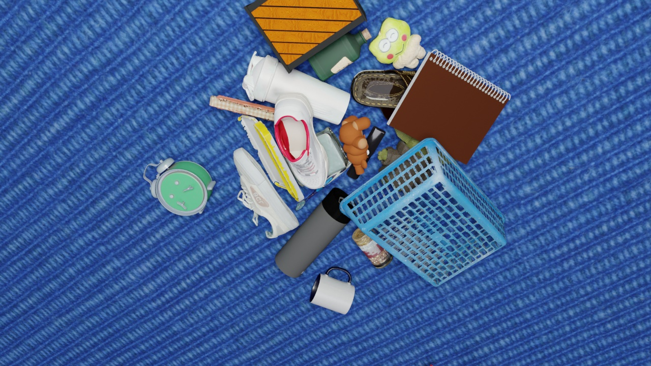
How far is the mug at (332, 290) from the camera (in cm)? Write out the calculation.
Opposite edges: (341, 267), (327, 309)
True size parallel to the image plane: about 11.5 cm
Size in the image = sqrt((341 - 327)^2 + (309 - 267)^2) = 44 px
Focal length: about 470 px
Distance from the camera = focal length * true size / size in the image = 470 * 11.5 / 44 = 122.8 cm
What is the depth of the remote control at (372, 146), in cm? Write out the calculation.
Opposite edges: (380, 128), (351, 178)
True size parallel to the image plane: about 13.3 cm
Size in the image = sqrt((380 - 351)^2 + (178 - 128)^2) = 58 px
Distance from the camera = focal length * true size / size in the image = 470 * 13.3 / 58 = 107.8 cm
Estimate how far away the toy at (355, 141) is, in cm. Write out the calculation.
Opposite edges: (362, 117), (358, 175)
True size parallel to the image plane: about 12.9 cm
Size in the image = sqrt((362 - 358)^2 + (175 - 117)^2) = 58 px
Distance from the camera = focal length * true size / size in the image = 470 * 12.9 / 58 = 104.5 cm
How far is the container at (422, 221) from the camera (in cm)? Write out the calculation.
Opposite edges: (384, 168), (471, 266)
True size parallel to the image plane: about 29.5 cm
Size in the image = sqrt((471 - 384)^2 + (266 - 168)^2) = 131 px
Distance from the camera = focal length * true size / size in the image = 470 * 29.5 / 131 = 105.8 cm
